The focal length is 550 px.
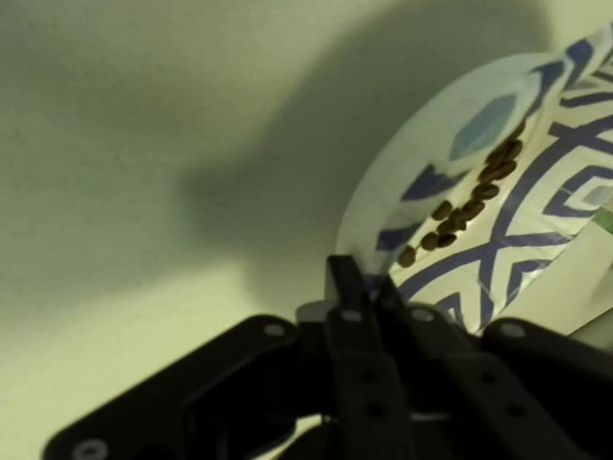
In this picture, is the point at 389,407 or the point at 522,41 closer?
the point at 389,407

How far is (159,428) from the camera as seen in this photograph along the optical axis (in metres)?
0.088

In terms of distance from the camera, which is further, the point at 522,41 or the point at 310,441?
the point at 522,41

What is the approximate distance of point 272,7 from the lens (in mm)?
142

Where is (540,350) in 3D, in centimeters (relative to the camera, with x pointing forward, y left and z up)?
(11.8, -4.8, -2.5)

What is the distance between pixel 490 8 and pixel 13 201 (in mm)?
163

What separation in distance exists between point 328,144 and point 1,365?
120 mm

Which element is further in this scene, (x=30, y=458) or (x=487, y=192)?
(x=487, y=192)

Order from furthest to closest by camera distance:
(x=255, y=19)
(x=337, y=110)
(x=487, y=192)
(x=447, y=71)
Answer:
(x=487, y=192), (x=447, y=71), (x=337, y=110), (x=255, y=19)

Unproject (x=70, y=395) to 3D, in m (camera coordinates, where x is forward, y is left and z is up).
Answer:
(0.174, 0.078, -0.055)

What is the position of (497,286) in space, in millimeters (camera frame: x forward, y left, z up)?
(234, -78, -23)

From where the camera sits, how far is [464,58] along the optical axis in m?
0.200

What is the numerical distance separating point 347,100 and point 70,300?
0.105 m

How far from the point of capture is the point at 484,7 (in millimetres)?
192

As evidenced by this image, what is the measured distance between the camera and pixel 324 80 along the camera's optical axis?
0.167 metres

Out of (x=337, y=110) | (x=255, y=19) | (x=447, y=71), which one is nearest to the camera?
(x=255, y=19)

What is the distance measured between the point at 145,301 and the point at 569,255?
296 millimetres

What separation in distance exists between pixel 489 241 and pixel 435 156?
102mm

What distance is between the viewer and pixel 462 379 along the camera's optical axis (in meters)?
0.100

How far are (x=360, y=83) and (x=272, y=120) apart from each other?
0.033 meters

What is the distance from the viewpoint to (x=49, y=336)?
15.6cm

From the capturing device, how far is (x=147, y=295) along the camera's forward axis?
0.170 meters

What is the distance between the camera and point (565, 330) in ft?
1.520
